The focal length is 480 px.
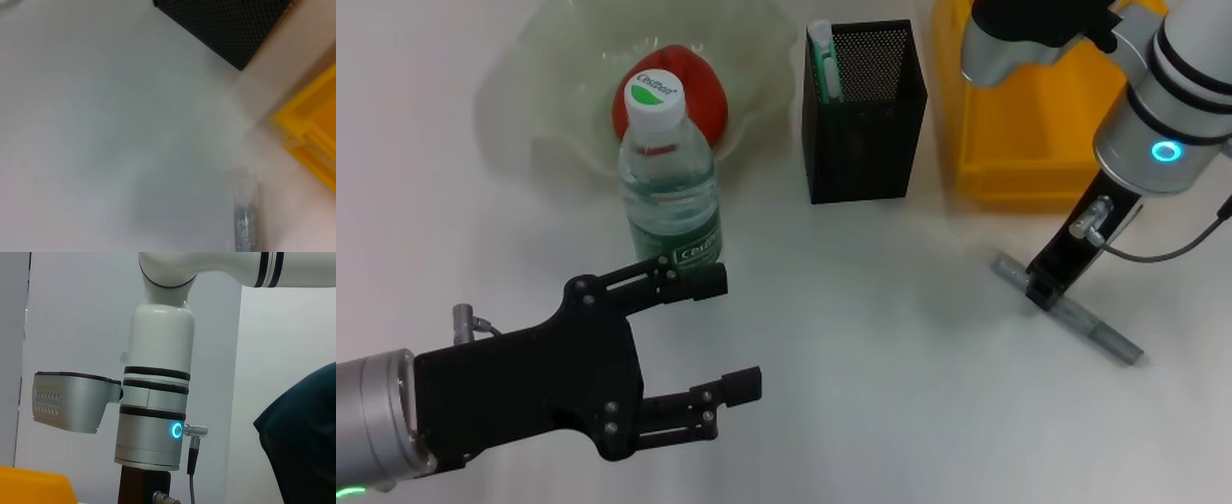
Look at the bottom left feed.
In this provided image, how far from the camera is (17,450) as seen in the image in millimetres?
899

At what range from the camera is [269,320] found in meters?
2.586

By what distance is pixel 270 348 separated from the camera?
259.7cm

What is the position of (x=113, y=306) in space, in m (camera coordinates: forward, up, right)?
(0.900, 0.136, -0.102)

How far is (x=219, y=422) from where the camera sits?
905 millimetres

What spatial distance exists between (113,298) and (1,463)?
1.200ft

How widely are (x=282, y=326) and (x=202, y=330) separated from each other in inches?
69.60

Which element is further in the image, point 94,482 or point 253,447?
point 253,447

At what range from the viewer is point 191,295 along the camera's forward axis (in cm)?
90.8

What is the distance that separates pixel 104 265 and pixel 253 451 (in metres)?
1.938

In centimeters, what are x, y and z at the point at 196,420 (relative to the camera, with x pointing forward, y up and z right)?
(90.4, -7.8, 5.3)

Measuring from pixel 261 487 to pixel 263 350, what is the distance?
28.82 inches

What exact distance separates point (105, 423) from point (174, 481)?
0.166 m

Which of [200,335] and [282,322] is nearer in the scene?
[200,335]

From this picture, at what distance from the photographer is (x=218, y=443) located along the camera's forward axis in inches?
35.58

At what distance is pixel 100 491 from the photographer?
892 millimetres

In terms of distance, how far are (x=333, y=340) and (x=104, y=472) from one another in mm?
1988

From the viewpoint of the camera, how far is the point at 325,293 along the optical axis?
8.421ft

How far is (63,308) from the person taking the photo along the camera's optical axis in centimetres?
90.3

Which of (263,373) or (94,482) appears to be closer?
(94,482)

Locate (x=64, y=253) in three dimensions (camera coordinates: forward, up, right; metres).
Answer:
(0.903, 0.237, -0.196)
